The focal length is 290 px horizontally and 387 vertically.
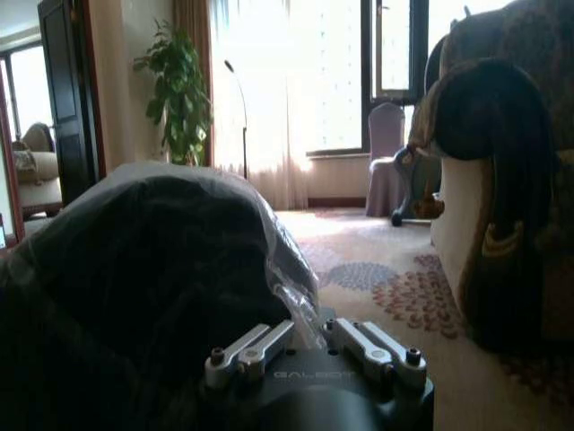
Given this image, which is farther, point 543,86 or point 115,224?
point 543,86

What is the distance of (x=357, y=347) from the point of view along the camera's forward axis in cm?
15.1

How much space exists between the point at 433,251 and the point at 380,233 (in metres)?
0.548

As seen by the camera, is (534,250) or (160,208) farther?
(534,250)

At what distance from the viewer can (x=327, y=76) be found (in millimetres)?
3568

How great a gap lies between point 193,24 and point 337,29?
1.857m

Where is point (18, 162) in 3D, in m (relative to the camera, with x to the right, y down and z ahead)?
(-3.533, -0.581, 3.801)

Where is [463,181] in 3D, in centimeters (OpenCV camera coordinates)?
(60.9, -10.6, 101.7)

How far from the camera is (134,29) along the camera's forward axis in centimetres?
323.1

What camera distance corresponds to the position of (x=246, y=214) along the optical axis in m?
0.223

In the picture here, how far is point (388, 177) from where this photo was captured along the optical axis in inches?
111.90

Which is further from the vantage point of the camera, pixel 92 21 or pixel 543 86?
pixel 92 21

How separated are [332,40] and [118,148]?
8.704ft

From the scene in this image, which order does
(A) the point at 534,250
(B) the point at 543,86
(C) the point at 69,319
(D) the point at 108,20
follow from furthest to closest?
(D) the point at 108,20 → (B) the point at 543,86 → (A) the point at 534,250 → (C) the point at 69,319

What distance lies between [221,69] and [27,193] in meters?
2.877

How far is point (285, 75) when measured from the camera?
137.93 inches

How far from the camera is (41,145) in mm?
4162

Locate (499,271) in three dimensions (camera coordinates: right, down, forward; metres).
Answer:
(0.614, 0.108, 0.848)

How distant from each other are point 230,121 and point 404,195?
235.4cm

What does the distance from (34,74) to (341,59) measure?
211.62 inches

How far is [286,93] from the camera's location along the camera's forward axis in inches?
138.35

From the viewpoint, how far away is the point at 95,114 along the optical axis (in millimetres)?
3225

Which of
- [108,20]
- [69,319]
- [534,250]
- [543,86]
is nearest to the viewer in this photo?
[69,319]
